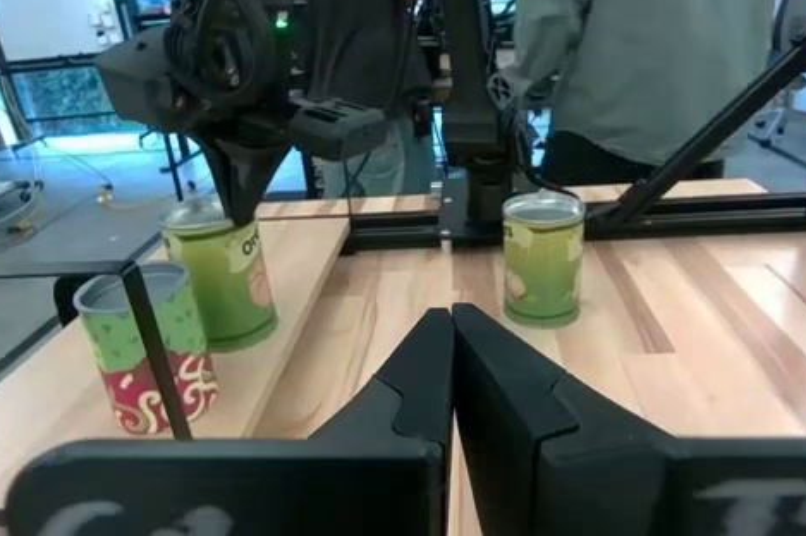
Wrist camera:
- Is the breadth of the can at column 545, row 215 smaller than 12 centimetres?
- yes
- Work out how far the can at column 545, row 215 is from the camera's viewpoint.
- About 45.6 centimetres from the camera.
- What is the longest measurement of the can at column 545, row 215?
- About 11.6 centimetres, I think.
